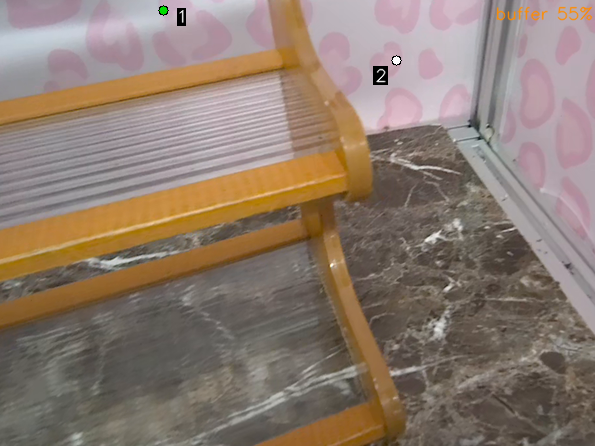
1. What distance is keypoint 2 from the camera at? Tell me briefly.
In camera coordinates, keypoint 2 has a depth of 52.0 cm.
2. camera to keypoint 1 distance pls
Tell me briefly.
The depth of keypoint 1 is 47.0 cm.
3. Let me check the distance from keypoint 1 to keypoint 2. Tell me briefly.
The actual distance between keypoint 1 and keypoint 2 is close to 25.9 cm.
